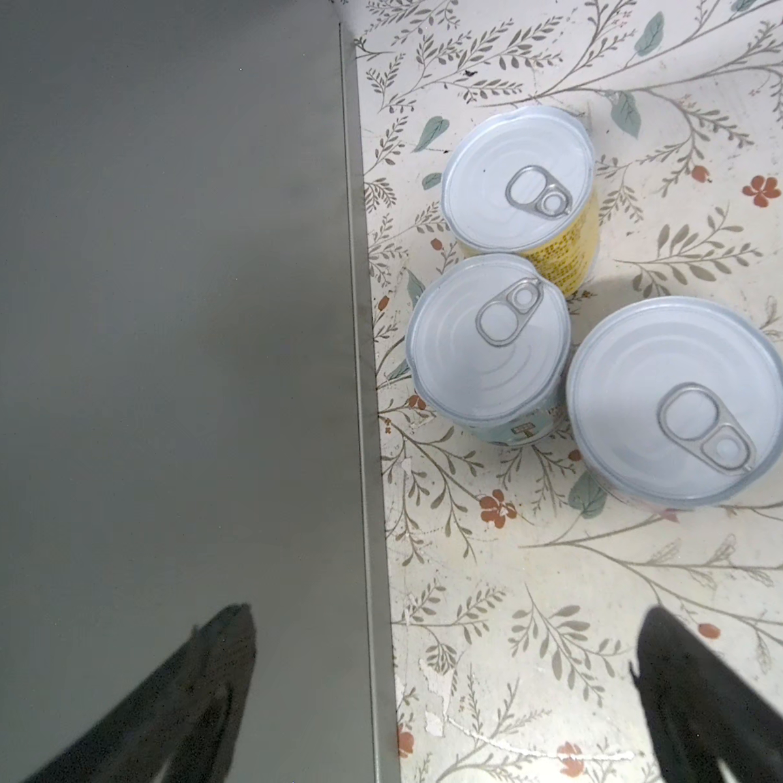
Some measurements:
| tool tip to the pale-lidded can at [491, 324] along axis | 12 cm |
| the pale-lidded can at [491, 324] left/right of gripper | right |
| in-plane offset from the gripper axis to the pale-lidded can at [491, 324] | 2 cm right and 2 cm up |
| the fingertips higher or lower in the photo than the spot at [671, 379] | lower |
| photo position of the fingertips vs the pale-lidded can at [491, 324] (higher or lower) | lower |
